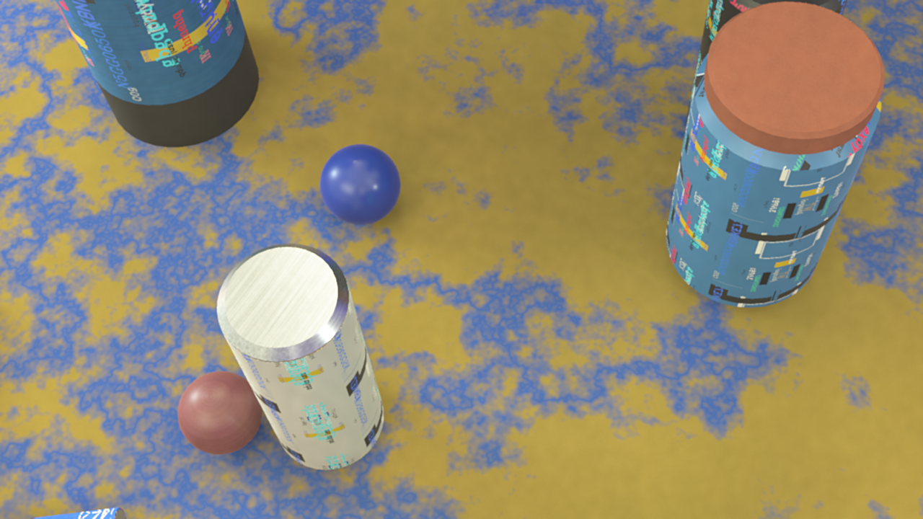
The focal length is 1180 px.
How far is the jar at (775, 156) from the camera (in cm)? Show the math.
Actual size ≈ 7.6 cm
Edge pixels: (688, 119), (849, 188)
Size in pixels = √((849 − 688)² + (188 − 119)²) = 175 px
Distance from the camera = focal length × actual size ÷ size in pixels = 1180 × 7.6 ÷ 175 = 51.2 cm
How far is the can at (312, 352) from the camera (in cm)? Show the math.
Actual size ≈ 5.1 cm
Edge pixels: (250, 384), (360, 329)
Size in pixels = √((360 − 250)² + (384 − 329)²) = 123 px
Distance from the camera = focal length × actual size ÷ size in pixels = 1180 × 5.1 ÷ 123 = 48.9 cm
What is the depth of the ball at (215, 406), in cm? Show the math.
Actual size ≈ 3.8 cm
Edge pixels: (200, 377), (237, 450)
Size in pixels = √((237 − 200)² + (450 − 377)²) = 82 px
Distance from the camera = focal length × actual size ÷ size in pixels = 1180 × 3.8 ÷ 82 = 54.7 cm
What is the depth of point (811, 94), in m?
0.480
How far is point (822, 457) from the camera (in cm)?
56.0
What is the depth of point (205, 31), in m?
0.607
